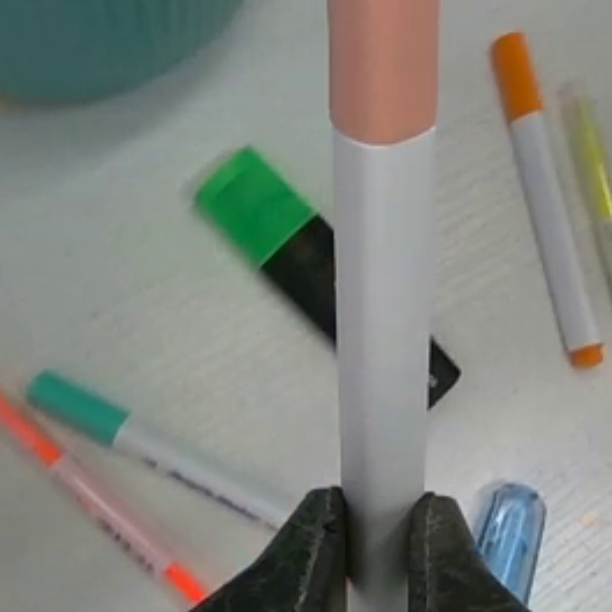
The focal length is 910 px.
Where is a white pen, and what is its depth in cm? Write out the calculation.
Location: (520, 93)
Edge pixels: (506, 36), (587, 367)
Span in pixels = sqrt((587 - 506)**2 + (367 - 36)**2) = 341 px
True span ~ 12.3 cm
Depth = focal length * true span / span in pixels = 910 * 12.3 / 341 = 32.8 cm
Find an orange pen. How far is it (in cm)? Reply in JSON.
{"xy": [26, 434], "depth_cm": 28.7}
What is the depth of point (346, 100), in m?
0.104
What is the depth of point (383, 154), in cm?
10.6
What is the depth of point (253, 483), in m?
0.304
